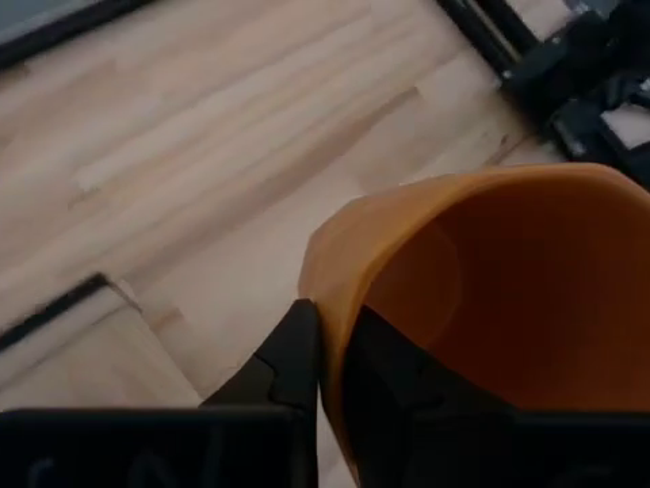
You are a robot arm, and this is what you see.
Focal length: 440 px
how far away is the surface at x=215, y=172 from the camera in this shot
Round it. Use a full sentence.
The camera is separated from the surface at x=215, y=172 by 18 in.

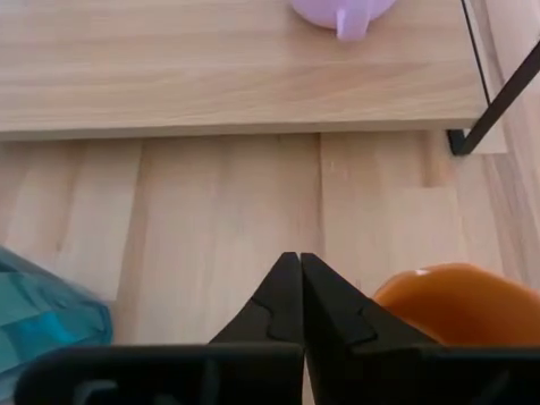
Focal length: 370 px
how far away is the shelf @ x=194, y=66 from the camera in this shot
Round it. Use a full sentence.
The camera is separated from the shelf @ x=194, y=66 by 10 in.

